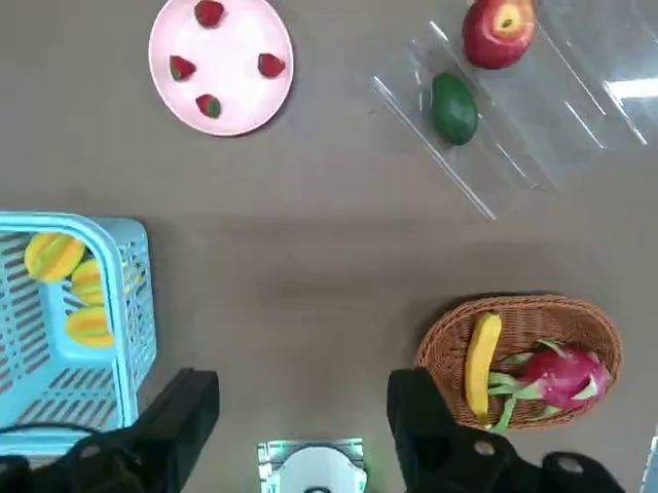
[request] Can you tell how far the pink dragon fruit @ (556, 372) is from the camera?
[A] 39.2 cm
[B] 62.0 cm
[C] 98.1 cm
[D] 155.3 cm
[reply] B
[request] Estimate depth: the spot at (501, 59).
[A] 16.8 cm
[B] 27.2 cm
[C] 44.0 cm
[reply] C
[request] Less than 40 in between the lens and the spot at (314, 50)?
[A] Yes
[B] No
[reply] A
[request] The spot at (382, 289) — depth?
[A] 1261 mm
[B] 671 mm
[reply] B
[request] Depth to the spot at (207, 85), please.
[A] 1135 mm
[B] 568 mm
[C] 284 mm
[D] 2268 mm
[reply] B
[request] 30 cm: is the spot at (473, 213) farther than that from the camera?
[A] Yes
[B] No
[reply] A
